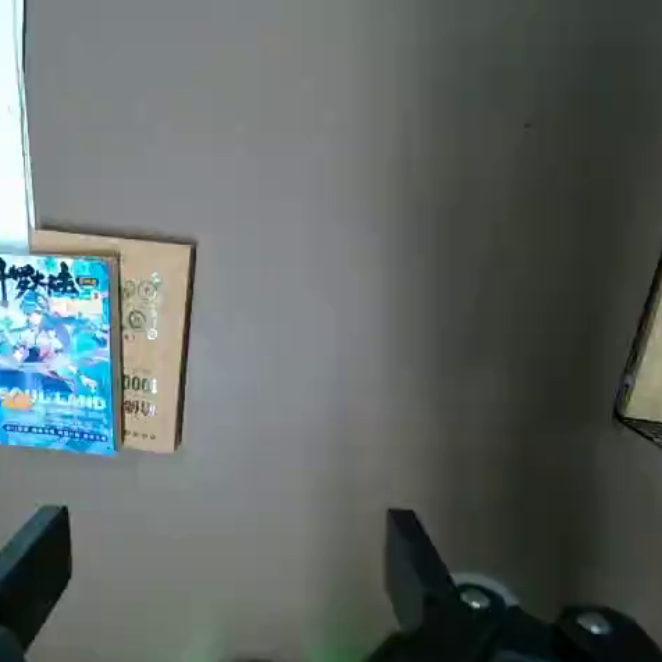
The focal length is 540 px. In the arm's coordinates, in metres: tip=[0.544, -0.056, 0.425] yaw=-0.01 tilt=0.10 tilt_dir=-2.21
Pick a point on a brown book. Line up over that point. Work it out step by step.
Brown book: pixel (153, 341)
Going straight down, the gripper lands at: (282, 305)
Gap right in the picture: about -0.138 m
Gap up in the picture: about -0.037 m
Picture right, in the arm's axes = (cos(yaw), sin(yaw)) = (cos(-0.01), sin(-0.01)) = (1.000, -0.010)
Picture up, in the arm's axes = (-sin(yaw), cos(yaw)) = (0.010, 1.000)
Move = gap right * picture right + gap up * picture up = -0.138 * (1.000, -0.010) + (-0.037) * (0.010, 1.000) = (-0.138, -0.036) m
New position = tip + move = (0.544, -0.056) + (-0.138, -0.036) = (0.406, -0.092) m
Length of the move = sqrt((-0.138)^2 + (-0.036)^2) = 0.143 m
Lined up to begin with (within 0.02 m)? 0.143 >= 0.02, so no
